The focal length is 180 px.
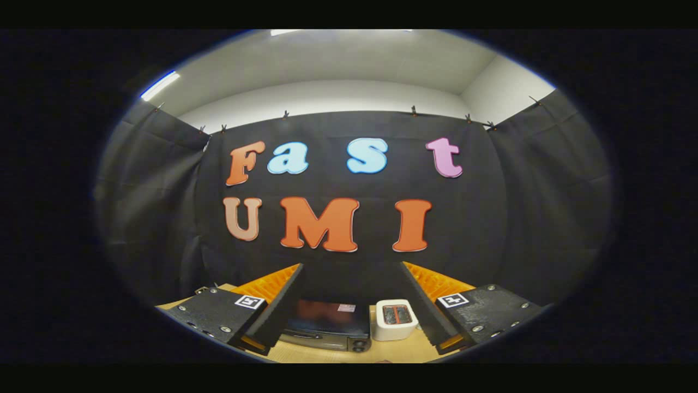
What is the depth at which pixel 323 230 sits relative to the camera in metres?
0.70

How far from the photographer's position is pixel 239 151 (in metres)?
0.74

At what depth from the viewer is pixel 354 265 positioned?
68.7 centimetres

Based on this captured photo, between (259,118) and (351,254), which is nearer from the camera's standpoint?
(351,254)

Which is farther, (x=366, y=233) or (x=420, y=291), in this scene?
(x=366, y=233)

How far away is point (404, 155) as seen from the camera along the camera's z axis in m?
0.70

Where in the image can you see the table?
(327, 353)

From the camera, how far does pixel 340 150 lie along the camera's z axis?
2.332ft

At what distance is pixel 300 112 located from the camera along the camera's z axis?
4.103 feet

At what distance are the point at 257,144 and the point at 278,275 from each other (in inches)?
33.51

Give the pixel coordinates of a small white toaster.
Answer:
[393, 319]

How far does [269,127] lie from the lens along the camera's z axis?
743 millimetres

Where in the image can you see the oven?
(327, 326)

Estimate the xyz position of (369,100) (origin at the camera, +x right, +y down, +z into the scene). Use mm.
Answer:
(133, -1001, 1277)

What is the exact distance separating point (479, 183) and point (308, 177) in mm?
763

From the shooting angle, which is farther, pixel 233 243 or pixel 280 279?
pixel 233 243

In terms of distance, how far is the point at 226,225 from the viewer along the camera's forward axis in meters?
0.74

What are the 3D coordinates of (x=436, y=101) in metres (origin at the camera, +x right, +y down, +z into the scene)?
(0.783, -1.111, 1.290)

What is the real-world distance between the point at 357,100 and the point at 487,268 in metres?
1.63

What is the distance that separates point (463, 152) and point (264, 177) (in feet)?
3.03
